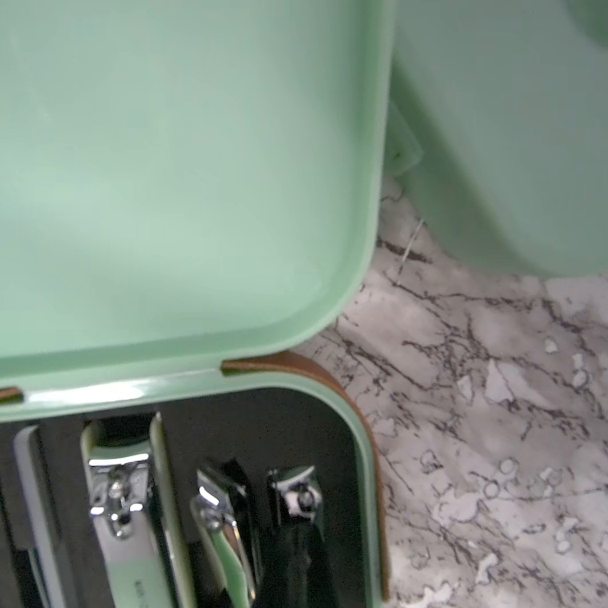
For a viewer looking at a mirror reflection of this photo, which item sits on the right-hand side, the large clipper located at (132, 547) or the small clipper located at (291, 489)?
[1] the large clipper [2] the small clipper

1

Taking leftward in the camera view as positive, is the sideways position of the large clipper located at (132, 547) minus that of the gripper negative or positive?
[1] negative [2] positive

2

